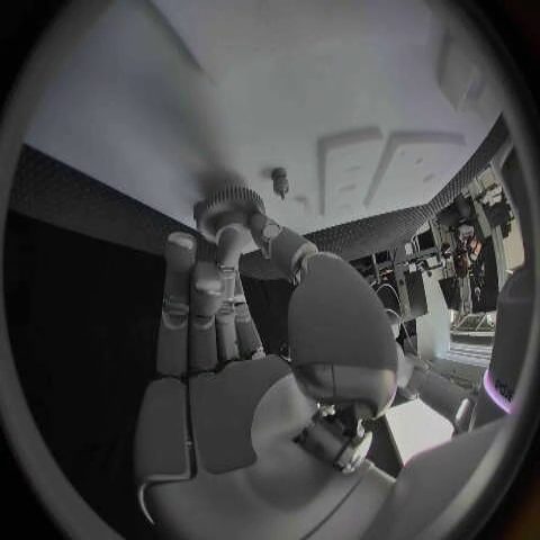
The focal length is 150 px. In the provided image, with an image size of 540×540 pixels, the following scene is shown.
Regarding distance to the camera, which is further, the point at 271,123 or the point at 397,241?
the point at 397,241

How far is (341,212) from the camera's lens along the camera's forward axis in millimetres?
192

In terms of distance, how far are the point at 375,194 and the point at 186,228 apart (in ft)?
0.786

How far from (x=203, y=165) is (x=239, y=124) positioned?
0.040m

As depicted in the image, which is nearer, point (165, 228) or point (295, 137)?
point (295, 137)

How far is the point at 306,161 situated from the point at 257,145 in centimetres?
4.4

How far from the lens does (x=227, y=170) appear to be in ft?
0.358

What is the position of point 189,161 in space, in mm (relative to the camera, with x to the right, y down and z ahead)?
(-56, -64, 92)

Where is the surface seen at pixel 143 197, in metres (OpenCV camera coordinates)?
(-0.113, -0.053, 0.106)

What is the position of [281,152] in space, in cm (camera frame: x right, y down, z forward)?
(1.2, -7.1, 10.1)

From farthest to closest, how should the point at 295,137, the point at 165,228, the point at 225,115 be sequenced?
the point at 165,228 > the point at 295,137 > the point at 225,115

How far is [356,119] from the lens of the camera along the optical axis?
7.2 centimetres

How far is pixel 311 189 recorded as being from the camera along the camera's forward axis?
147mm

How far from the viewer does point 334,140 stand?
89 mm

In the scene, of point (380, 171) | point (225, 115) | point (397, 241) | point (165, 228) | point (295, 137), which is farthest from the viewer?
point (397, 241)

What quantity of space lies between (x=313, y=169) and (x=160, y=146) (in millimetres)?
121

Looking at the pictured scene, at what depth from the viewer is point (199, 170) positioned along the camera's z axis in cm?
10.2

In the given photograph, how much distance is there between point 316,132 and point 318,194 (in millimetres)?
74

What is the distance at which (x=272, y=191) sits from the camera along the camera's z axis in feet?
0.471

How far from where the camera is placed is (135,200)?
11.0cm

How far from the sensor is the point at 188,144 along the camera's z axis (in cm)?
7.9

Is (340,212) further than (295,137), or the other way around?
(340,212)

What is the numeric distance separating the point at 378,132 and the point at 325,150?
1.80 inches
